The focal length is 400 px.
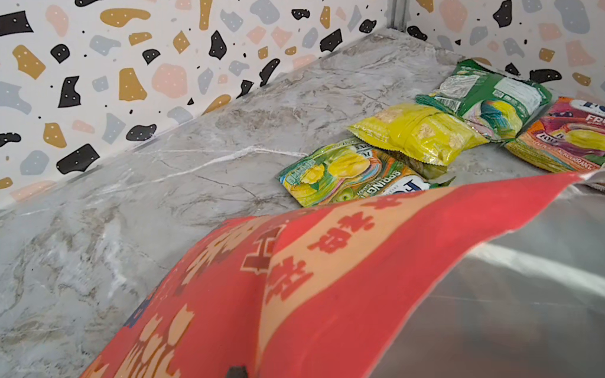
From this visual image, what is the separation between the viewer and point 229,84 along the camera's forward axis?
25.79 inches

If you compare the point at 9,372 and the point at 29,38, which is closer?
the point at 9,372

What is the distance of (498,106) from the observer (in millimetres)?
540

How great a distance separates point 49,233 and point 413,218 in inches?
18.72

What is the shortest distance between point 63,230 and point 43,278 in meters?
0.064

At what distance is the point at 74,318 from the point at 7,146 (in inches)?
10.21

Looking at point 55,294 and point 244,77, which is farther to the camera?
point 244,77

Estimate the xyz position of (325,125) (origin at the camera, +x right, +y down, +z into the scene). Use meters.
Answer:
(0.031, -0.088, 0.584)

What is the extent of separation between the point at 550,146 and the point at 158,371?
529mm

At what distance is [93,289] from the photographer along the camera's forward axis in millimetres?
396

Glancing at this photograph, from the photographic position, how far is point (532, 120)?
0.544 metres

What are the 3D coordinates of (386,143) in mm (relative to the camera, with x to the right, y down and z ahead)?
(98, -52, 489)

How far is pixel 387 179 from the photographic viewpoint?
465mm

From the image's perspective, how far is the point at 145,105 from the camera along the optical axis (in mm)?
575

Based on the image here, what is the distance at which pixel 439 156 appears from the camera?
480mm

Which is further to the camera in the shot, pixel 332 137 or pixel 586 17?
pixel 586 17

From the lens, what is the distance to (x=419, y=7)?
2.653 feet
